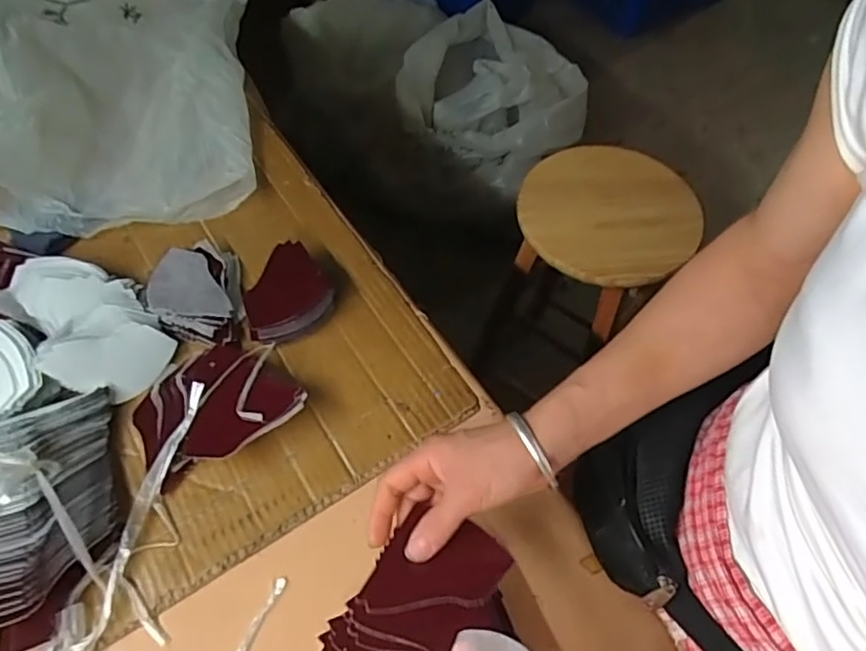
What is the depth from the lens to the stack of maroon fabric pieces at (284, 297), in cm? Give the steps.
Edge pixels: (289, 240), (289, 337)
Actual size across the line of sight ≈ 9.7 cm
Apparent size = 337 - 240 = 97 px
Focal length ≈ 600 px
Distance from the camera = focal length · actual size / apparent size = 600 · 9.7 / 97 = 60.0 cm
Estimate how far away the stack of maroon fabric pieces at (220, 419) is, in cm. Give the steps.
Edge pixels: (146, 468), (294, 379)
Actual size across the line of sight ≈ 15.6 cm
Apparent size = √((294 - 146)² + (468 - 379)²) = 173 px
Distance from the camera = focal length · actual size / apparent size = 600 · 15.6 / 173 = 54.1 cm
